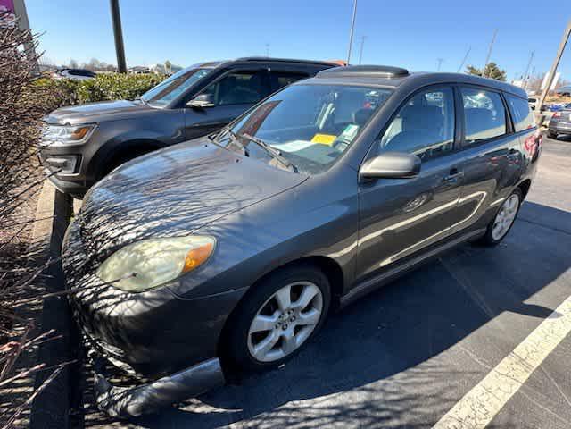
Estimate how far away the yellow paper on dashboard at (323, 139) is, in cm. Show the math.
Opposite edges: (312, 137), (335, 140)
Actual span ≈ 16.0 cm
Span in pixels = √((335 - 312)² + (140 - 137)²) = 23 px
Focal length ≈ 350 px
Depth = focal length × actual span / span in pixels = 350 × 16.0 / 23 = 243.5 cm
